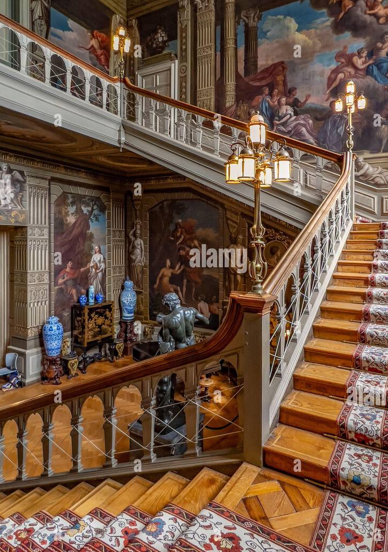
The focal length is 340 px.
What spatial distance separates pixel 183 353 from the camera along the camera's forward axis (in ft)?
7.53

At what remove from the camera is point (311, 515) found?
1.77 meters

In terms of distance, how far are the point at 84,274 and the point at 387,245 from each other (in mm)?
7131

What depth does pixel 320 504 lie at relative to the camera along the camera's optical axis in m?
1.85

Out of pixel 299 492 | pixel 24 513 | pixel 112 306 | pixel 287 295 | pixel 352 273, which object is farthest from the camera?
pixel 112 306

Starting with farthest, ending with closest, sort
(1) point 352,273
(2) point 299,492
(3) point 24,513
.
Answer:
(1) point 352,273 → (3) point 24,513 → (2) point 299,492

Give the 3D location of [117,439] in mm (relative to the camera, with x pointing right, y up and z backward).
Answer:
(-1025, -2230, -4702)

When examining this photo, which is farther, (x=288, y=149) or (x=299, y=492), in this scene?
(x=288, y=149)

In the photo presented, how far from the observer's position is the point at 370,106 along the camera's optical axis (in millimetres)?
6951

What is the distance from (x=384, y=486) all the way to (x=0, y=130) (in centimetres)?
751

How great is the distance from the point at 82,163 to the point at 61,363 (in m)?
4.80

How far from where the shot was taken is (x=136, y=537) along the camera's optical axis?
1742 millimetres

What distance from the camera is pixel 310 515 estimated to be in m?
1.77

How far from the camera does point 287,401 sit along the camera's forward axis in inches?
98.9

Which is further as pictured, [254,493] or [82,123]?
[82,123]

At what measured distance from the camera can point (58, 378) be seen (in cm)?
748

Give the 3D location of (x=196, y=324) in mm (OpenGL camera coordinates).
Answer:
(78, -1311, -9116)

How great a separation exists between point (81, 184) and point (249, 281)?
16.0 feet

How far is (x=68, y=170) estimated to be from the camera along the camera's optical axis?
27.9 feet

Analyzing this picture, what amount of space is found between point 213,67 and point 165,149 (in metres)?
3.94

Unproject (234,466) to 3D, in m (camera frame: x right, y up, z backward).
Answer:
(0.28, -1.27, -2.22)

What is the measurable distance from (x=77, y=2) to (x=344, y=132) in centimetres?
747

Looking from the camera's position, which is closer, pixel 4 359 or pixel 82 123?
pixel 82 123
